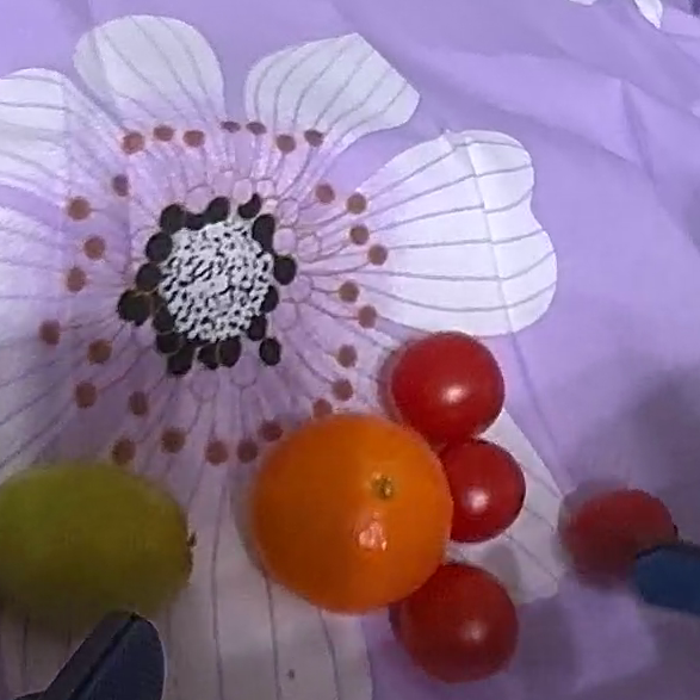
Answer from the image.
(1) If a laser dot intended for the orange at pixel x=350, y=515 fell on the green fruit at pixel x=81, y=541, would the dot be off to the right or left of where it should be?
Solution: left
(2) Pick the item nearer the photo's right edge: the orange at pixel x=350, y=515 or the green fruit at pixel x=81, y=541?
Solution: the orange
